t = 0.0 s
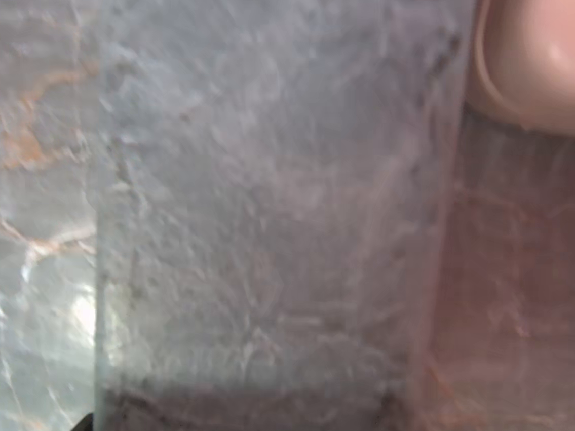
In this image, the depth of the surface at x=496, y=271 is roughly 0.104 m.
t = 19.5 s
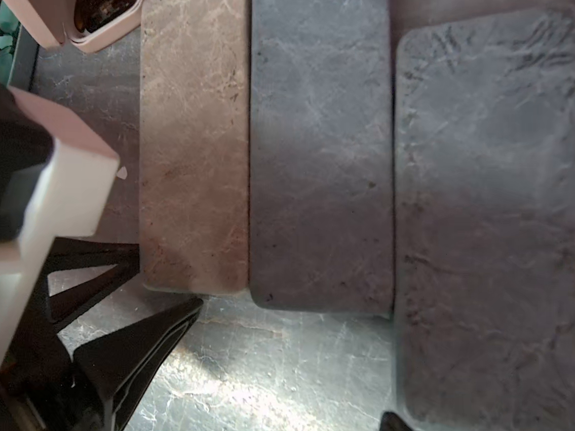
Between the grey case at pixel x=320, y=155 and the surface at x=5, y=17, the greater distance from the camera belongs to the surface at x=5, y=17.
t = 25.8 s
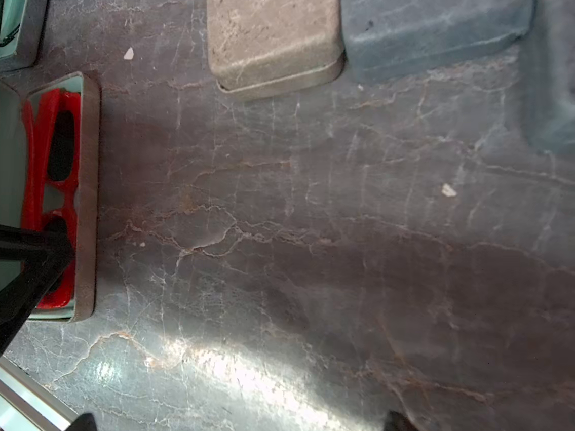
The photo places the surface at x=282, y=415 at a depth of 0.166 m.
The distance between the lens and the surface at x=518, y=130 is 0.160 m.
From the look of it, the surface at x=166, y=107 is 0.220 m from the camera.
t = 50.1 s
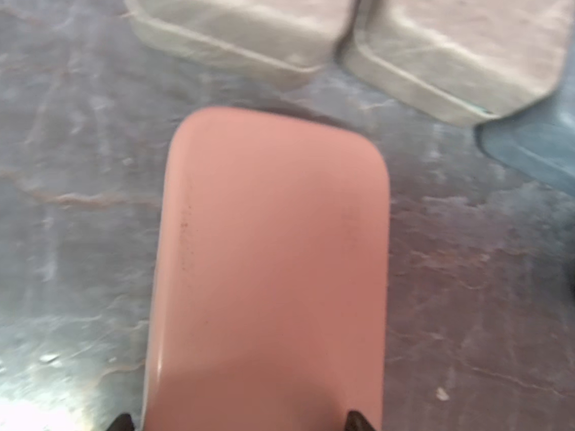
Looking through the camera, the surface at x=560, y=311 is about 0.166 m away.
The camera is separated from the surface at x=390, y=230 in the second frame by 0.157 m.
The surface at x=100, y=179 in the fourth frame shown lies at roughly 0.110 m from the camera.
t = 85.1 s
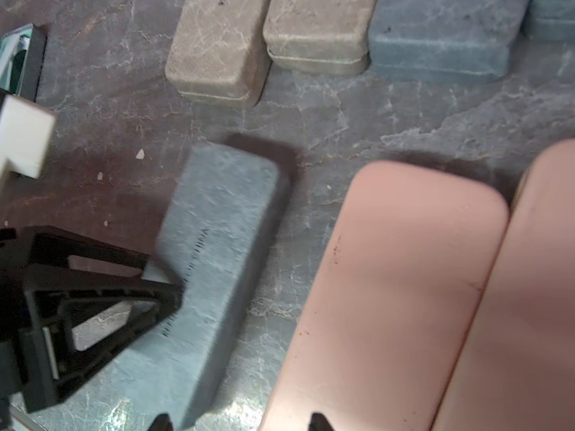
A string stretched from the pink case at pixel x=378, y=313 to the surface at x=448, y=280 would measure 0.032 m.
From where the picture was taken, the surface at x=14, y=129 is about 0.133 m away.
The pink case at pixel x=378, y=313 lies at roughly 0.165 m from the camera.
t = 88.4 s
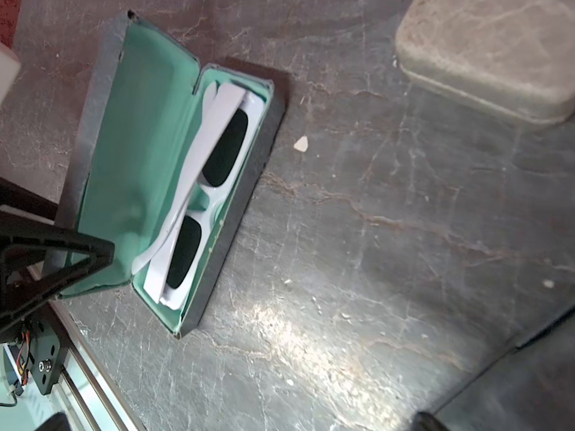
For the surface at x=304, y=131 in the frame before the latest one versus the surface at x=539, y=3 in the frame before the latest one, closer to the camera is the surface at x=539, y=3 in the frame before the latest one.
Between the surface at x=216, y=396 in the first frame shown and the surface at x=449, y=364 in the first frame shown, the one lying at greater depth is the surface at x=449, y=364 in the first frame shown.
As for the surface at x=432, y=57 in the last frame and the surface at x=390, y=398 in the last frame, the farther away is the surface at x=390, y=398 in the last frame.
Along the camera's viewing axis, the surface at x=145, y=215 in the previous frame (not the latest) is 0.265 m out.
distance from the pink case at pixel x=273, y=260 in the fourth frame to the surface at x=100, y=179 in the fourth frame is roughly 0.067 m
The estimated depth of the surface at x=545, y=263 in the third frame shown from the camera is 0.149 m.
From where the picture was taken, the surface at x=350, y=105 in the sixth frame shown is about 0.195 m away.
